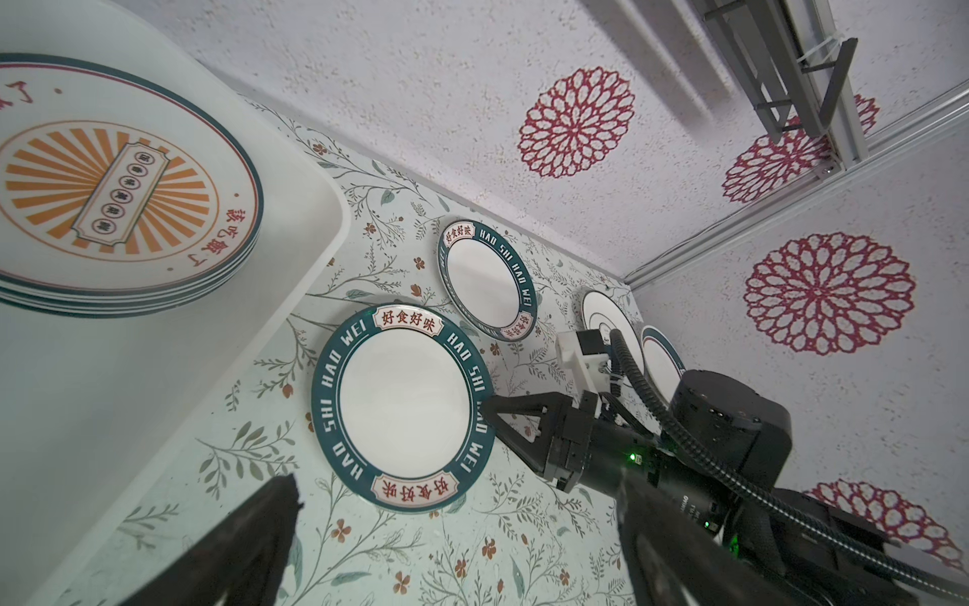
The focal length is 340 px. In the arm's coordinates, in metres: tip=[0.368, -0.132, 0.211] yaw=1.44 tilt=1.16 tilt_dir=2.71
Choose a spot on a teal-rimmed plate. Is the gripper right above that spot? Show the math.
Teal-rimmed plate: pixel (404, 407)
Spot straight below the gripper: (279, 529)
Offset right in the image ≈ 0.086 m
Offset up in the image ≈ 0.095 m
Image right, in the arm's axes = (cos(yaw), sin(yaw)) = (cos(1.44), sin(1.44)) = (0.130, 0.991)
Image up, in the arm's axes = (-sin(yaw), cos(yaw)) = (-0.991, 0.130)
Move = offset right × image right + offset up × image up = 0.086 × (0.130, 0.991) + 0.095 × (-0.991, 0.130) = (-0.083, 0.098) m
Goal = tip + move = (0.368, -0.132) + (-0.083, 0.098) = (0.285, -0.034) m
Length of the move = √((-0.083)² + 0.098²) = 0.128 m
Lined up (within 0.02 m)? 0.128 ≥ 0.02, so no
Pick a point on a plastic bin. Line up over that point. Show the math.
Plastic bin: pixel (324, 210)
Spot straight below the gripper: (279, 529)
Offset right in the image ≈ -0.035 m (measured in the arm's xy plane; from this camera angle, the point appears right of the landing spot)
Offset up in the image ≈ 0.222 m
Image right, in the arm's axes = (cos(yaw), sin(yaw)) = (cos(1.44), sin(1.44)) = (0.130, 0.991)
Image up, in the arm's axes = (-sin(yaw), cos(yaw)) = (-0.991, 0.130)
Move = offset right × image right + offset up × image up = -0.035 × (0.130, 0.991) + 0.222 × (-0.991, 0.130) = (-0.225, -0.006) m
Goal = tip + move = (0.368, -0.132) + (-0.225, -0.006) = (0.143, -0.138) m
Length of the move = √((-0.225)² + (-0.006)²) = 0.225 m
Lined up to begin with (within 0.02 m)? 0.225 ≥ 0.02, so no
